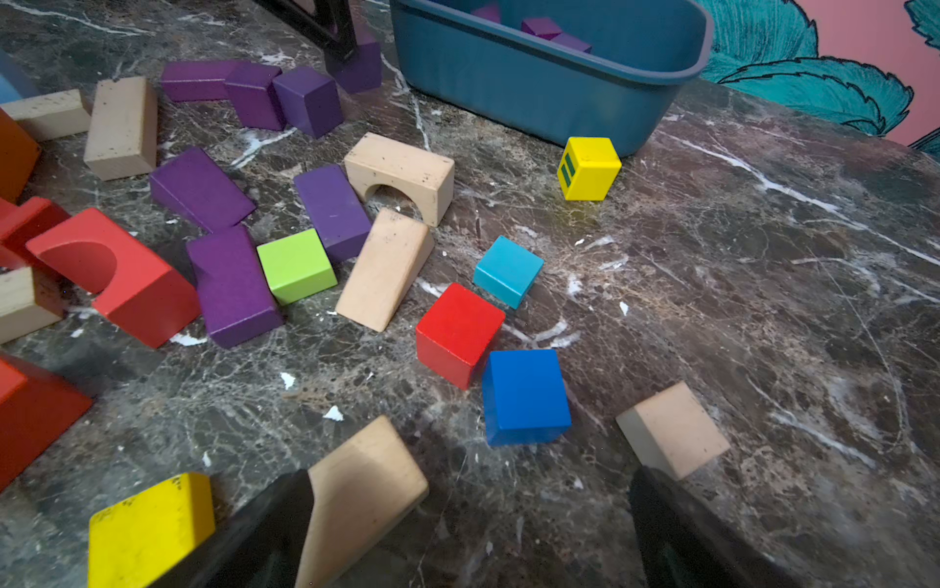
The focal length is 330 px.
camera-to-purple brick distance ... 0.24 m
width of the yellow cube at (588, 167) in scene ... 0.04 m
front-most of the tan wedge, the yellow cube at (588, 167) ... the tan wedge
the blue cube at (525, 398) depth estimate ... 0.13 m
